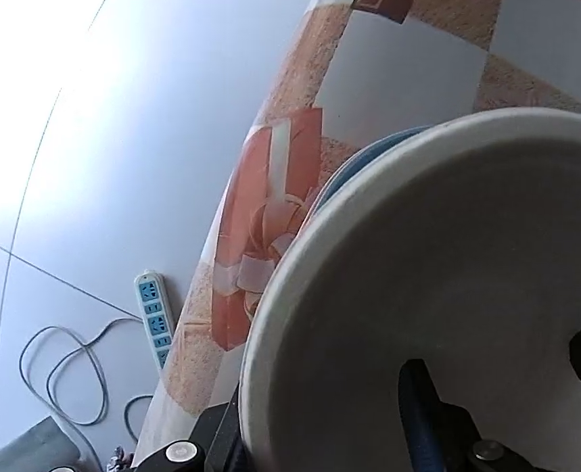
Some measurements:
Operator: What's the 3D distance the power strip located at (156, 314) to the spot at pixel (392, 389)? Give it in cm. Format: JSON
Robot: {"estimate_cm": 69.9}
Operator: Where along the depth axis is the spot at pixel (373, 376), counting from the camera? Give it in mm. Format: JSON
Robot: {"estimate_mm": 118}
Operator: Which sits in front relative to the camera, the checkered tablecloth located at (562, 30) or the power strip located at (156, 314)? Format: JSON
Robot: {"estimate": "checkered tablecloth"}
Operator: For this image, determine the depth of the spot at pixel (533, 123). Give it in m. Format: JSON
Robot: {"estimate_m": 0.078}
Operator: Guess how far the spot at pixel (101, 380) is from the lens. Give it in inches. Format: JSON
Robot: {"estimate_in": 30.6}
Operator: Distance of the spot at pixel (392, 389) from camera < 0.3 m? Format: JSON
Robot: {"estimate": true}
